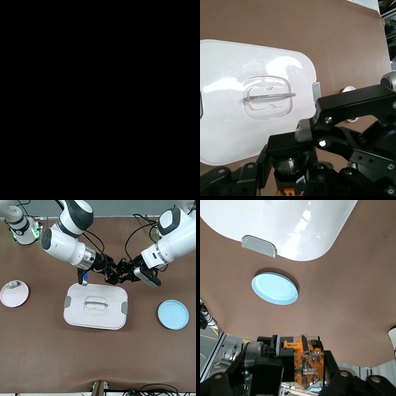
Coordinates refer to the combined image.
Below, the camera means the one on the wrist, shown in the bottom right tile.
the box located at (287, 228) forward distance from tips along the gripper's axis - 108 millimetres
